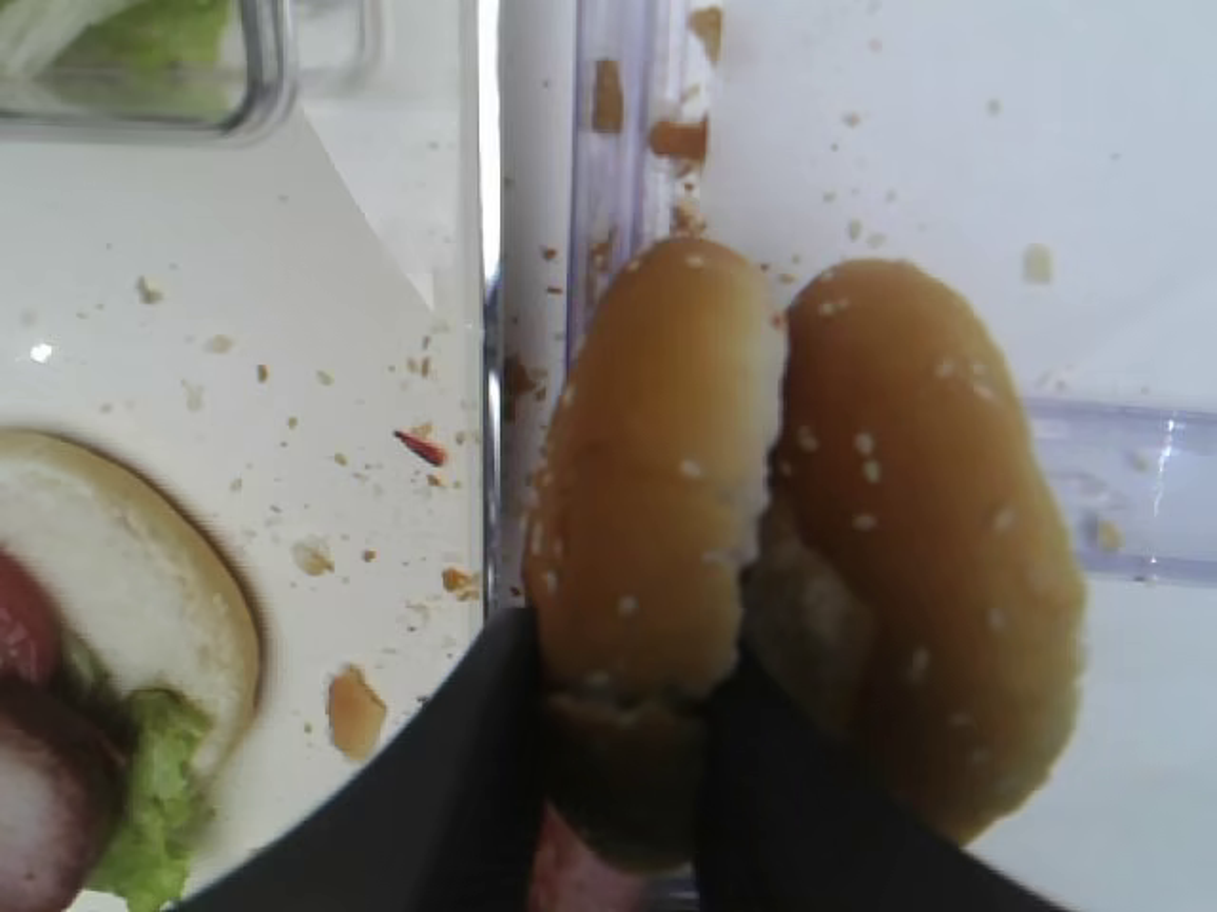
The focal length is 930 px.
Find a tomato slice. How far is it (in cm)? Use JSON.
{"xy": [27, 616], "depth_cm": 18.2}
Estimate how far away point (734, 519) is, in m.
0.10
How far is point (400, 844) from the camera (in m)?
0.07
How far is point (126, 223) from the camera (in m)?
0.17
